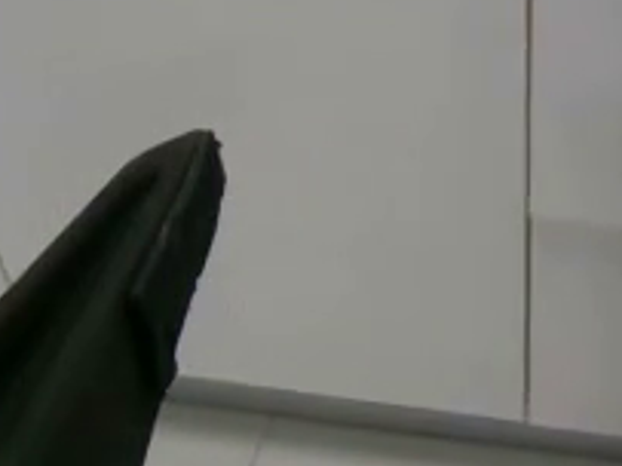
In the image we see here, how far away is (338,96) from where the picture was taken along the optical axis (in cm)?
56.9

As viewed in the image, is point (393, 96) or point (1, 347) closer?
point (1, 347)

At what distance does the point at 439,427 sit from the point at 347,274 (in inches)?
8.07

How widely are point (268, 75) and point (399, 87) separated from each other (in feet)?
0.248

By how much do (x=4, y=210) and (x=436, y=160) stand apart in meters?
0.308

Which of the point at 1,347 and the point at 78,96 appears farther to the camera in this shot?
the point at 78,96

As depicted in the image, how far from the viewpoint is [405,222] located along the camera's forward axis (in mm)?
611

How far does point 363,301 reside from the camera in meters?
0.671

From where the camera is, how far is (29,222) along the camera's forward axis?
72.4 cm

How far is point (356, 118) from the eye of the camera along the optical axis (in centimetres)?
57.4

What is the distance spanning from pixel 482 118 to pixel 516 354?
0.187m

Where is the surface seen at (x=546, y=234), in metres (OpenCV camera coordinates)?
(0.140, 0.001, 0.582)

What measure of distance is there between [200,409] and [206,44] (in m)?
0.389

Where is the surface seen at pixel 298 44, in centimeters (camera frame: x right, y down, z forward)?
(-0.4, -10.1, 55.5)

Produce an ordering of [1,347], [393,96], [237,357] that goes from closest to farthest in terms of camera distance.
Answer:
[1,347] < [393,96] < [237,357]

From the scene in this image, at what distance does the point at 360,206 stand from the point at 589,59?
17.8cm

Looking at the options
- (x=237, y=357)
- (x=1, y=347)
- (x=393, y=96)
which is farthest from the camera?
(x=237, y=357)

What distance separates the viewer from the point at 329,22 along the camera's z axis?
0.540 metres

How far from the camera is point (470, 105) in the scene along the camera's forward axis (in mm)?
542

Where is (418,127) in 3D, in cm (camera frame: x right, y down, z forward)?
(6.1, -5.9, 56.4)

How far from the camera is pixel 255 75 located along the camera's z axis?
579 mm

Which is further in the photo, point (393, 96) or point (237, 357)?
point (237, 357)

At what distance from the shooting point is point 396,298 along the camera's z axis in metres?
0.658
